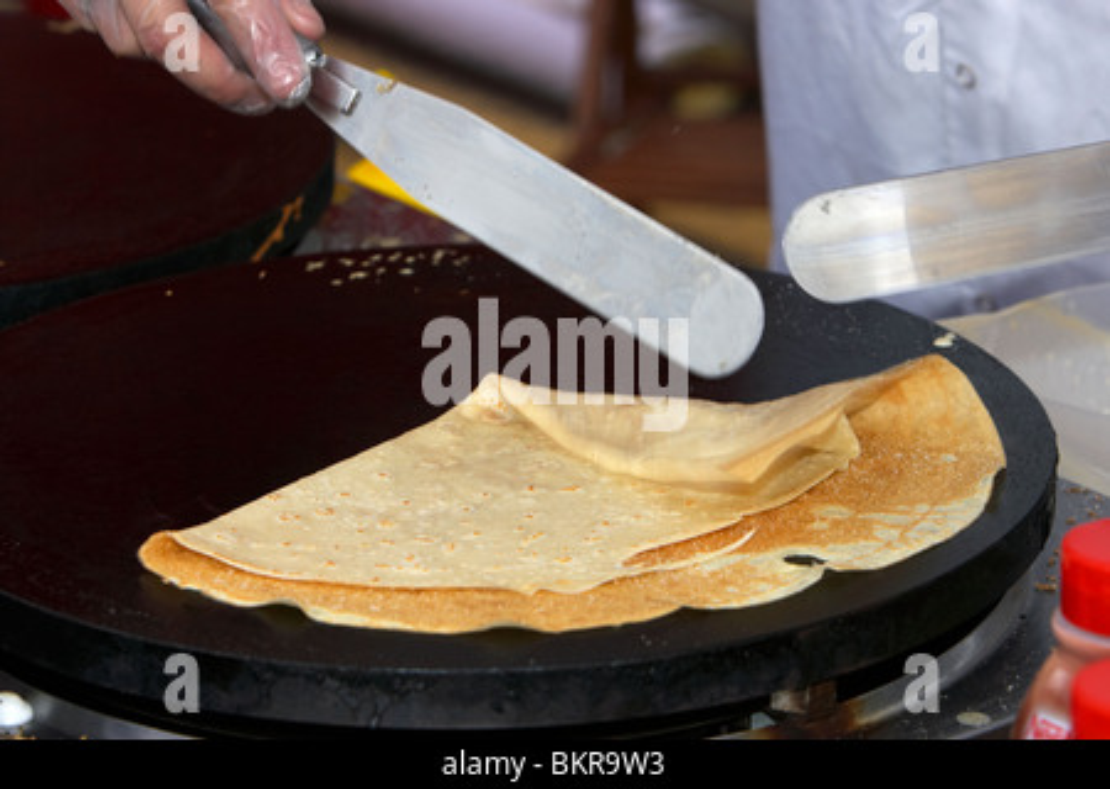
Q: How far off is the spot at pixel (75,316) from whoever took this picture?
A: Approx. 43.2 in
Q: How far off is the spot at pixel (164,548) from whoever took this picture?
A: Approx. 36.4 in
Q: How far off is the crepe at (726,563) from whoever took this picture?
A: Approx. 36.5 in
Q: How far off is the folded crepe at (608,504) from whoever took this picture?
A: Approx. 38.9 in
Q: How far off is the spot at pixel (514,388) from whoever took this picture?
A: Approx. 41.8 in
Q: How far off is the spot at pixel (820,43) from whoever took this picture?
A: Approx. 56.0 in
